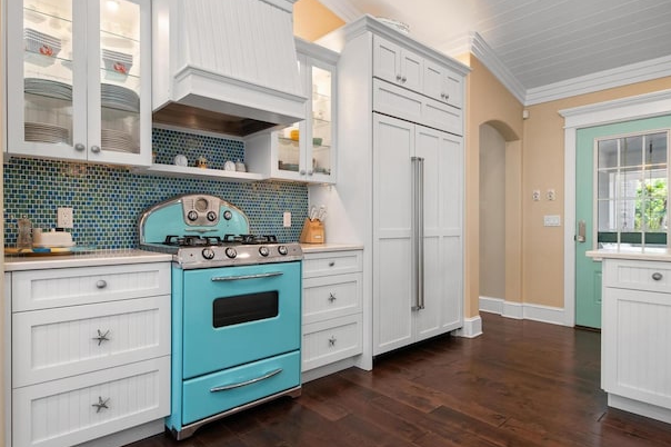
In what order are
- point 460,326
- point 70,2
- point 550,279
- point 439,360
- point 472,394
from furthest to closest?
point 550,279
point 460,326
point 439,360
point 472,394
point 70,2

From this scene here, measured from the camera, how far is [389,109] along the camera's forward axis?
10.5 feet

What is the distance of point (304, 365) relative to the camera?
268 cm

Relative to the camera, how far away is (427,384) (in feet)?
9.13

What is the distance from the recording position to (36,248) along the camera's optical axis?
6.45 ft

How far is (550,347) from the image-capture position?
367 centimetres

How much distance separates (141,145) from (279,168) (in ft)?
3.16

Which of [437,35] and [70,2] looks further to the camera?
[437,35]

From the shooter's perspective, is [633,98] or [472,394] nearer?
[472,394]

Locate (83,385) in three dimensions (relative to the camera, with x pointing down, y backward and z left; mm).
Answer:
(727, -1775, 1132)

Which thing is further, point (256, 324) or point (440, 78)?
point (440, 78)

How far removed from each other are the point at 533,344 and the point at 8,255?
13.2 ft

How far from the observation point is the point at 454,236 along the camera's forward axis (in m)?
3.87

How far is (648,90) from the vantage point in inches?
160

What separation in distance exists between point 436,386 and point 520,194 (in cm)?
302

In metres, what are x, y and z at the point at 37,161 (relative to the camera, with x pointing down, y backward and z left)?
(-0.33, -2.12, 1.61)

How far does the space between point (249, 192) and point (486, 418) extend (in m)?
2.16

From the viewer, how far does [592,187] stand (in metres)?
4.36

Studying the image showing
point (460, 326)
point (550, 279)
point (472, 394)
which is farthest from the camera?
point (550, 279)

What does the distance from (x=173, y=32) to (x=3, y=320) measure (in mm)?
1600

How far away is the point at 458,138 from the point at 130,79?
2881 millimetres

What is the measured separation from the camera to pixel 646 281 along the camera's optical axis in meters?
2.28

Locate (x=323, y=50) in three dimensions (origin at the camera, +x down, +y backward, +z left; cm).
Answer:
(-136, -314, 9)
